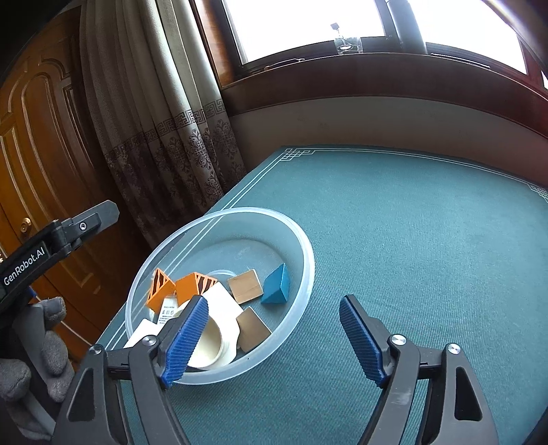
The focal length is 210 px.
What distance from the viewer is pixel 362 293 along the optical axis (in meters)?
0.183

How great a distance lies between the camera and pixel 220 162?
703 mm

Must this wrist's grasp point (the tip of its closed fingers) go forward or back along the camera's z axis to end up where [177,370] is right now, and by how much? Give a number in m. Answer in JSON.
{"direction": "back", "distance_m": 0.061}

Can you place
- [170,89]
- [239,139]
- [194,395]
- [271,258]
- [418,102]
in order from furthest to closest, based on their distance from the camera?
[239,139]
[170,89]
[418,102]
[271,258]
[194,395]

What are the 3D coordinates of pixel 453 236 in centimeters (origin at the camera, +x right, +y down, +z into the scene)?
(21.5, -0.5, 18.8)

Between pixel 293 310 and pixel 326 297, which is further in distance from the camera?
pixel 326 297

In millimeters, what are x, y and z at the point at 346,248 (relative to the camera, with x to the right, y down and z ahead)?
(80, 9, 228)

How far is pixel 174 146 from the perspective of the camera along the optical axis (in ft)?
2.068

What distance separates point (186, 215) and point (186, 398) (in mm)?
895

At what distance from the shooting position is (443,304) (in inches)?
5.62

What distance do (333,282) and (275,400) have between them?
0.124 meters

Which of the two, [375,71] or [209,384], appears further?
[375,71]

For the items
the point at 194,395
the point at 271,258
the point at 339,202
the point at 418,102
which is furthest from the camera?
the point at 418,102

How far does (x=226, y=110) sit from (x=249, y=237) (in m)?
0.562

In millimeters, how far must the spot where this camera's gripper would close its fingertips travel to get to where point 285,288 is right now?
67

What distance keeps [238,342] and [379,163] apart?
0.383 meters

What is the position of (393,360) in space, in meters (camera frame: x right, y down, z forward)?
(0.044, 0.045, 0.061)

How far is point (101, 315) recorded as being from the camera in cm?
82.6

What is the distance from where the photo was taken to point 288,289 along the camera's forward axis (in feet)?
0.660

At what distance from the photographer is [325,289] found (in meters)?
0.198

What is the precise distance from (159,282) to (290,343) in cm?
16.2

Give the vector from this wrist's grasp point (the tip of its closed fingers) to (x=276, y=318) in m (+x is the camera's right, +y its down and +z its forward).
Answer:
(0.000, 0.036, 0.059)

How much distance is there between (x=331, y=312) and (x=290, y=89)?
0.551 meters

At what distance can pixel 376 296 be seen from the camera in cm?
17.5

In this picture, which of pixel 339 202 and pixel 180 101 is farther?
pixel 180 101

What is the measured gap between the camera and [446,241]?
187 mm

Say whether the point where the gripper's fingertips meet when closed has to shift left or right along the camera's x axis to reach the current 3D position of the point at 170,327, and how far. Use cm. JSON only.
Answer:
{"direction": "left", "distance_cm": 4.8}
